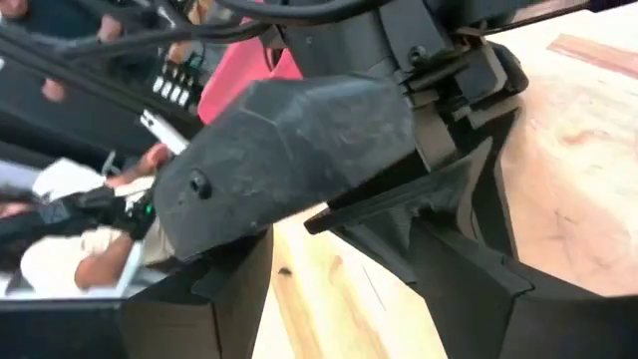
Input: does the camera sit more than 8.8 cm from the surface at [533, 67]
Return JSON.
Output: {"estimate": true}
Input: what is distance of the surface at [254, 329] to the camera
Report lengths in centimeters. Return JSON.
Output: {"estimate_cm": 8.5}
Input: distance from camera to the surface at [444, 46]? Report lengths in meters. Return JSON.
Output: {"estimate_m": 0.100}
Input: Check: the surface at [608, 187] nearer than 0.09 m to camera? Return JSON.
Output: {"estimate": false}
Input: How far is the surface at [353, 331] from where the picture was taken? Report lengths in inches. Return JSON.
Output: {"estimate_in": 8.2}
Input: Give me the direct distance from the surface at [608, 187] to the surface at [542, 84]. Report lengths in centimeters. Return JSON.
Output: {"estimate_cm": 6.7}
